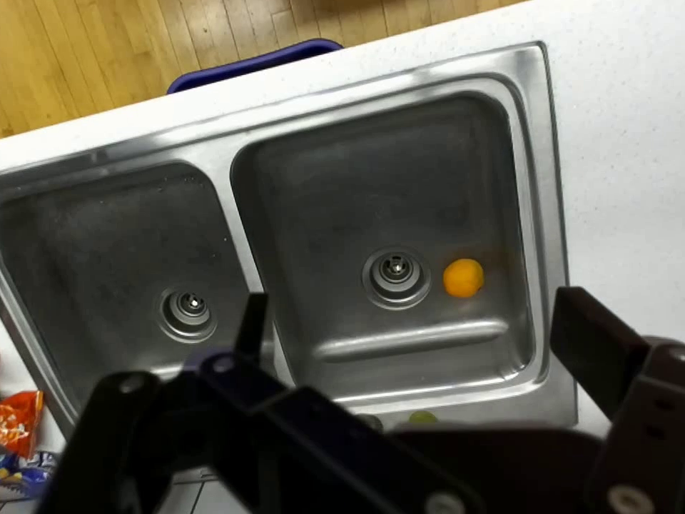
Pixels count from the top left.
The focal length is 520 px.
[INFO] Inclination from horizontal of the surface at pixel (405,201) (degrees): 3°
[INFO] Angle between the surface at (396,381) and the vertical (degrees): 10°
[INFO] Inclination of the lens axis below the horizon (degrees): 66°
